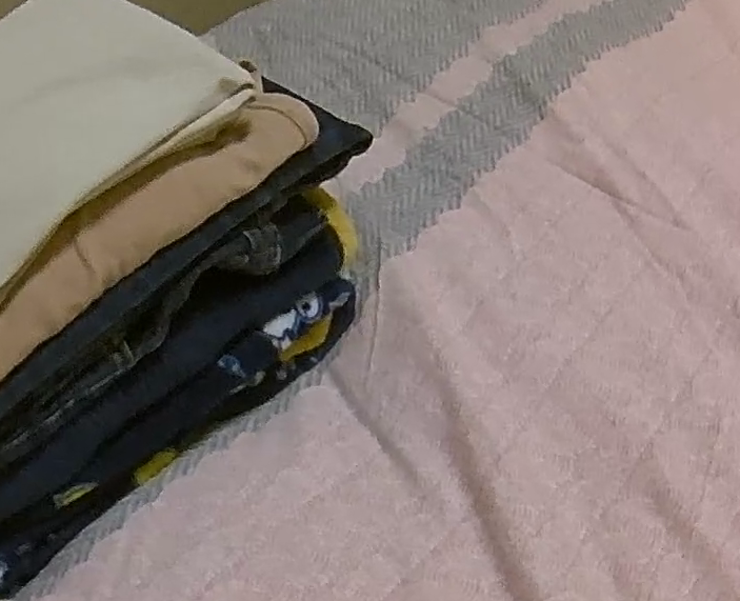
- Compute the depth of the surface at (612,275) in camera coordinates. Give it in meters.
- approximately 0.494 m
- Compute the depth of the surface at (152,85) in camera coordinates. Give it in meters.
- approximately 0.389 m
- Compute the depth of the surface at (6,488) in camera coordinates. Give it in meters.
- approximately 0.358 m
- Compute the depth of the surface at (197,387) in camera coordinates. Give it in meters.
- approximately 0.434 m
- Compute the depth of the surface at (634,302) in camera coordinates. Give it in meters.
- approximately 0.478 m
